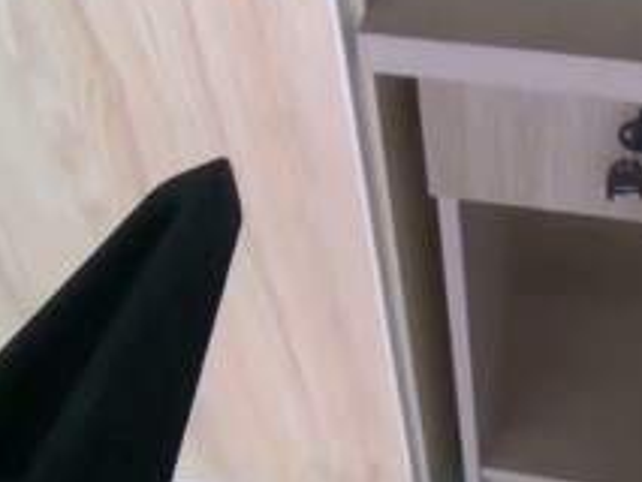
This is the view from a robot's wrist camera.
What's the depth to the point at (266,245) (cm)? A rough figure will do.

72

What's the depth to the point at (637,378) (cm)? A rough figure will do.

101

What's the depth to the point at (269,164) (cm)? A rough figure will do.

65

